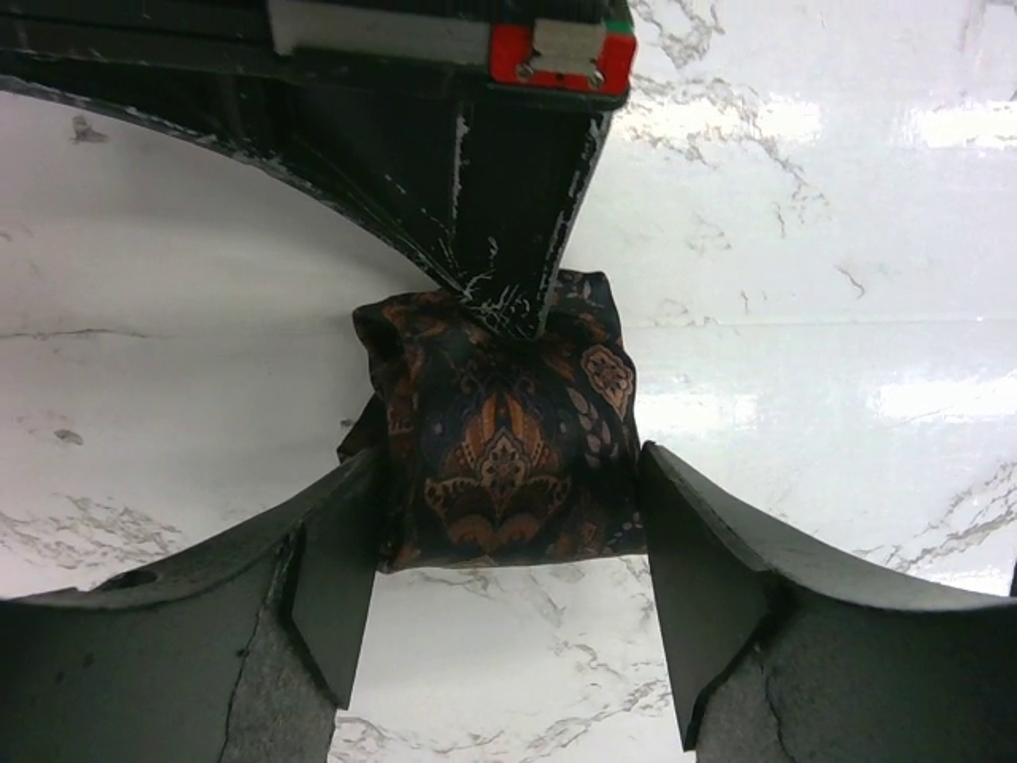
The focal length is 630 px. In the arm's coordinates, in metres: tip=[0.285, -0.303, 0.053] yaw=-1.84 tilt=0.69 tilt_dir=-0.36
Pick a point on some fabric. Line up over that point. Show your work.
Fabric: pixel (510, 437)
Going straight down, the gripper lands at: (511, 461)
Error right in the picture ~ -0.001 m
Error up in the picture ~ 0.008 m
Picture right, in the arm's axes = (cos(yaw), sin(yaw)) = (cos(-1.84), sin(-1.84)) = (-0.266, -0.964)
Picture up, in the arm's axes = (-sin(yaw), cos(yaw)) = (0.964, -0.266)
Move = error right * picture right + error up * picture up = -0.001 * (-0.266, -0.964) + 0.008 * (0.964, -0.266) = (0.008, -0.001) m
Goal = tip + move = (0.285, -0.303) + (0.008, -0.001) = (0.293, -0.304) m
Length of the move = sqrt(0.008**2 + (-0.001)**2) = 0.008 m
Lined up already (within 0.02 m)? 0.008 < 0.02, so yes
